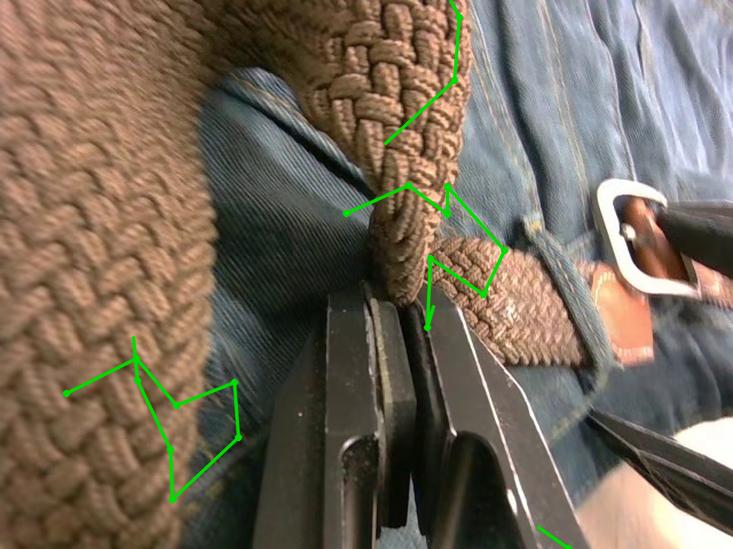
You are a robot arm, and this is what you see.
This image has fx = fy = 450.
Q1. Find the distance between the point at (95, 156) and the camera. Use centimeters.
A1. 6.2 centimetres

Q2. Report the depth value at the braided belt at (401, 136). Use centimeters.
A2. 6.7 centimetres

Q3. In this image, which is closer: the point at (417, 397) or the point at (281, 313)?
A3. the point at (417, 397)

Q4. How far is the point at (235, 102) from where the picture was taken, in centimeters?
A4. 9.9 centimetres

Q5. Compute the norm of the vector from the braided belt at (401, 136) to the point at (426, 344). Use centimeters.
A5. 3.2 centimetres

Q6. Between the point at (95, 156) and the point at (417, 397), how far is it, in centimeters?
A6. 5.7 centimetres

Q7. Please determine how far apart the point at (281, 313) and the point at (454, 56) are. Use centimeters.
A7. 5.8 centimetres

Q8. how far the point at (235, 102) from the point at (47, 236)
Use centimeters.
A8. 5.6 centimetres

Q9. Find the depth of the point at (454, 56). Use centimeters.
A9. 7.0 centimetres

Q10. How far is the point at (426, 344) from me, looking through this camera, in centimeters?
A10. 6.9 centimetres

